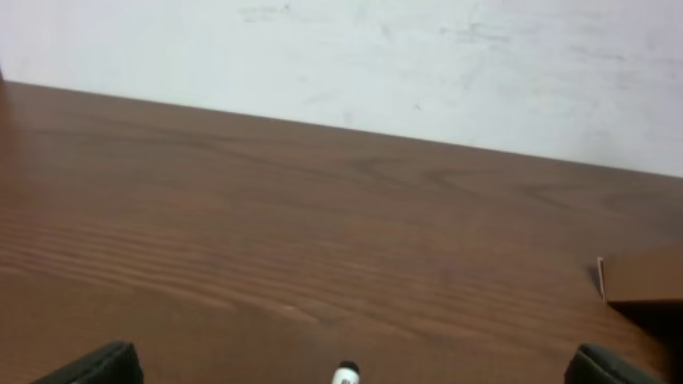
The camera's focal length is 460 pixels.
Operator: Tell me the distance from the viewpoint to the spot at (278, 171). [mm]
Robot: 510
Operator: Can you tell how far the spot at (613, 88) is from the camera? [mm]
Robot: 551
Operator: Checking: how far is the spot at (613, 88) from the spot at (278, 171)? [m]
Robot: 0.417
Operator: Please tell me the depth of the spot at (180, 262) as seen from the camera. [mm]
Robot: 366
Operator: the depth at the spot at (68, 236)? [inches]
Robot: 15.0
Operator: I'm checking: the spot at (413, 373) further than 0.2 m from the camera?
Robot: yes
